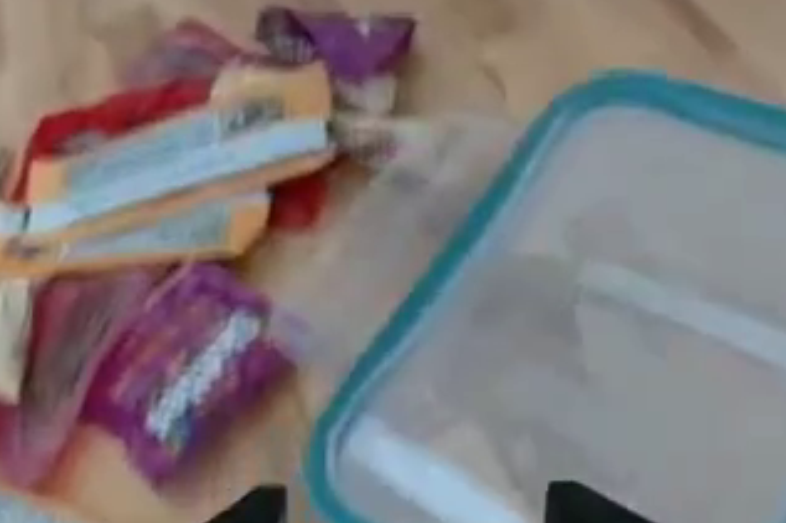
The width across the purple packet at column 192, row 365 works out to 7.9 centimeters.
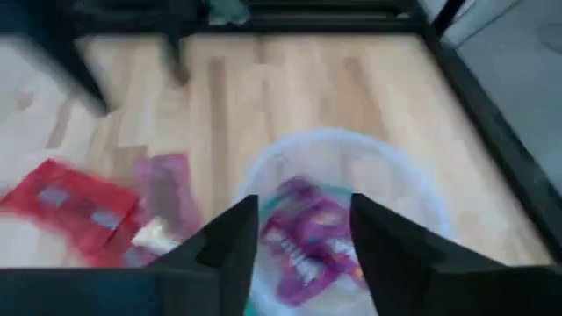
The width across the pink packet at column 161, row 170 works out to 4.5 centimeters.
